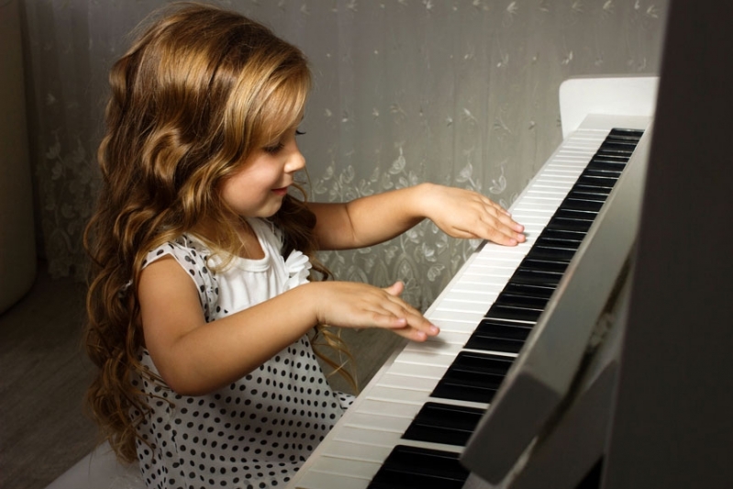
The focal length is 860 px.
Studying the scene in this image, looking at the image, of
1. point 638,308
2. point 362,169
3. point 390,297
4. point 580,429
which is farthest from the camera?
point 362,169

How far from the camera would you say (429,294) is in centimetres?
269

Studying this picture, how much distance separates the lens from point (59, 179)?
2.98m

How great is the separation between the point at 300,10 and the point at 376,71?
0.29 meters

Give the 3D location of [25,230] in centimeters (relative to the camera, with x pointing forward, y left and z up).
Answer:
(274, 108, 4)

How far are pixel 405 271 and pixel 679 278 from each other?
2316 mm

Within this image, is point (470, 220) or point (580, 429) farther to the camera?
point (470, 220)

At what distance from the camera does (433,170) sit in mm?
2553

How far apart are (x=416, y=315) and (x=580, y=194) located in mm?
514

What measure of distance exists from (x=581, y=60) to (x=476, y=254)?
1277 mm

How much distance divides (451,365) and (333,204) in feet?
2.31

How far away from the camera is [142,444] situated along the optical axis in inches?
47.8

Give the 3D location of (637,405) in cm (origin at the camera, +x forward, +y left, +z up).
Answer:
(40, -12, -7)

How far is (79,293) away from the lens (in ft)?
9.48

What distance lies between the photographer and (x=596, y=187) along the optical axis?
1.33 metres

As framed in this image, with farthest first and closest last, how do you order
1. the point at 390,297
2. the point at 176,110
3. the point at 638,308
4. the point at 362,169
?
the point at 362,169, the point at 176,110, the point at 390,297, the point at 638,308

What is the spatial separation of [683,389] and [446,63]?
2122 mm

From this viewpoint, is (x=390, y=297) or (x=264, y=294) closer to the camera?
(x=390, y=297)

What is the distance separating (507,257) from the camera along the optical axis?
1156 mm

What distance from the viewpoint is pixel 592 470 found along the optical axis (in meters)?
0.53

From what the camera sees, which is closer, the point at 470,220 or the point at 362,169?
the point at 470,220

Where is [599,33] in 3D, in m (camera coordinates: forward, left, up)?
(2.25, -0.61, 0.55)

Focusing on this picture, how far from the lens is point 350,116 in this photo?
2.59 meters
